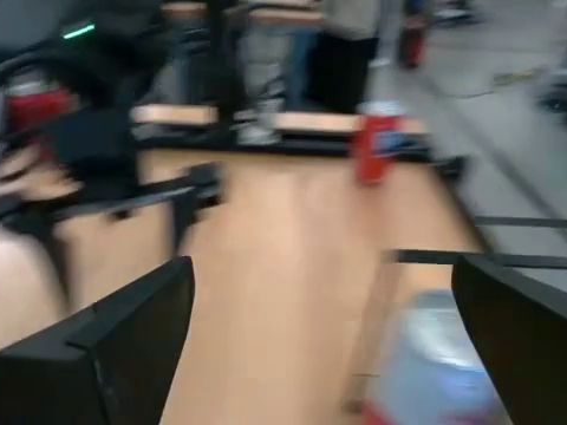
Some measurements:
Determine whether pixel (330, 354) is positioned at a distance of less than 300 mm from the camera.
no
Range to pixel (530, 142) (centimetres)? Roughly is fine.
275 cm
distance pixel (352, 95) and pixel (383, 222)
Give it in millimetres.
2303 mm
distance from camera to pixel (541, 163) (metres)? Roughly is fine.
2.50 m
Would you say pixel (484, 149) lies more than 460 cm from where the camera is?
no
